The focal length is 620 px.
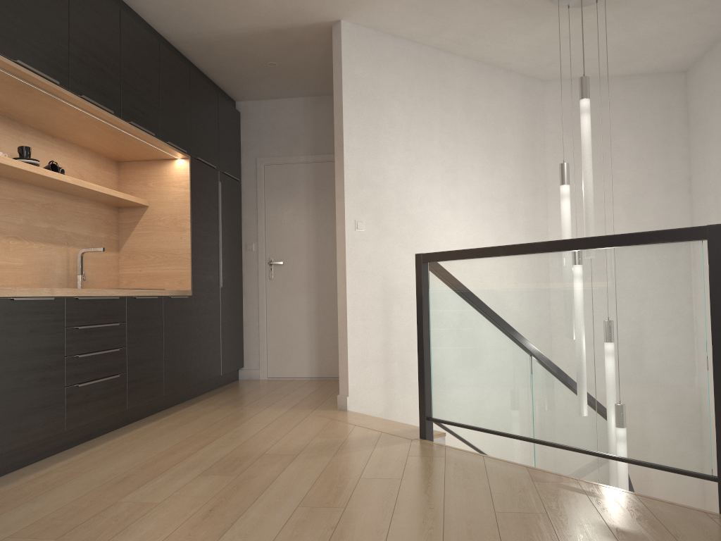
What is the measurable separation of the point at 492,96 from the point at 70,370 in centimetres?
386

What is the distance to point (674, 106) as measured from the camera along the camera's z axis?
5531 millimetres

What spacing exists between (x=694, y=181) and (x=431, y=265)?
131 inches

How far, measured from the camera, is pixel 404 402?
179 inches

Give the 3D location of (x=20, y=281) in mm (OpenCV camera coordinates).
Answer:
(-2053, 66, 3774)

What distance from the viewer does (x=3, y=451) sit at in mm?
2760

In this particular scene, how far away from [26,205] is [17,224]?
15 cm

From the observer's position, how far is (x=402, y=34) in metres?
4.62

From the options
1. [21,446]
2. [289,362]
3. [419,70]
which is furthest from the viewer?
[289,362]

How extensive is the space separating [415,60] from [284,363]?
117 inches

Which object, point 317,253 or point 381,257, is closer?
point 381,257

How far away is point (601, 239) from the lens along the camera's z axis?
8.29 feet

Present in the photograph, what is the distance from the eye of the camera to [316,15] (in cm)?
428

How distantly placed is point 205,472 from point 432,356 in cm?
129

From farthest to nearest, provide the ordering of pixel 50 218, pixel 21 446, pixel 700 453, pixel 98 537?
pixel 50 218
pixel 21 446
pixel 700 453
pixel 98 537

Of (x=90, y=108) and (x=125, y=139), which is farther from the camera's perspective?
(x=125, y=139)

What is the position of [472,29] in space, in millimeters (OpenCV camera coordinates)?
(820, -1755, 4558)

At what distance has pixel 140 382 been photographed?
3993 millimetres

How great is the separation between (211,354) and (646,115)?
4.33m

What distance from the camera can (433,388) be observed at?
131 inches

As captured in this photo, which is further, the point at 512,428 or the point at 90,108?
the point at 90,108

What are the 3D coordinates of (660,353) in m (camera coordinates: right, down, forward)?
(1.13, 0.31, 2.35)

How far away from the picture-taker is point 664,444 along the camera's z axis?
2.34 metres
